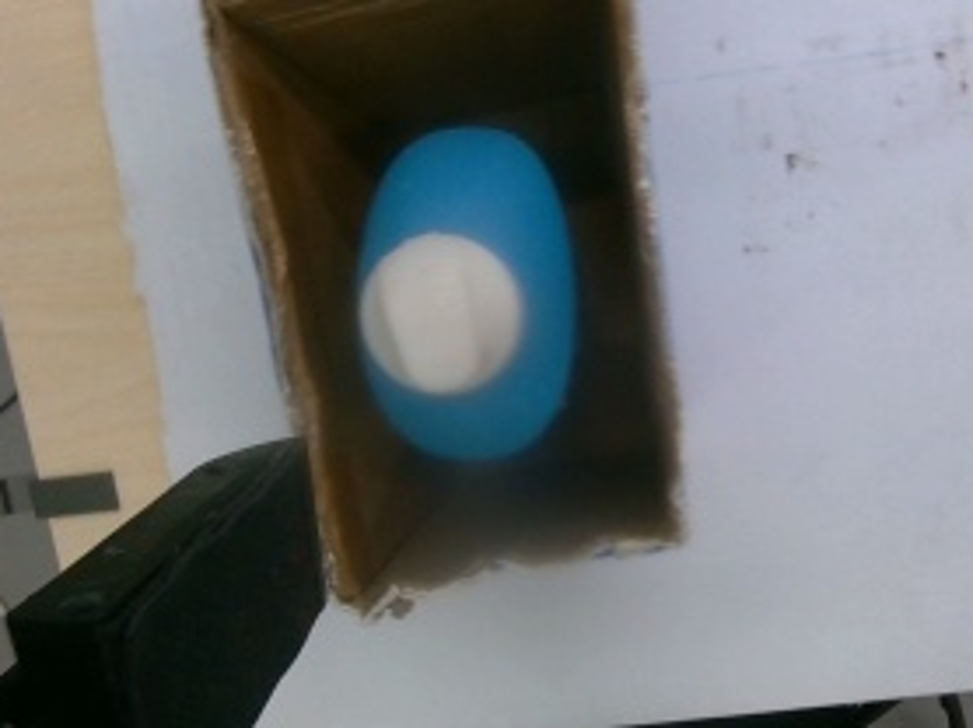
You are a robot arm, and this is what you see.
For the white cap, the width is three centimetres.
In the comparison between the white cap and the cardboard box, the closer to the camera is the white cap.
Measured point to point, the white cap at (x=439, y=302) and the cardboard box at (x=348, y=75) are thirteen centimetres apart.
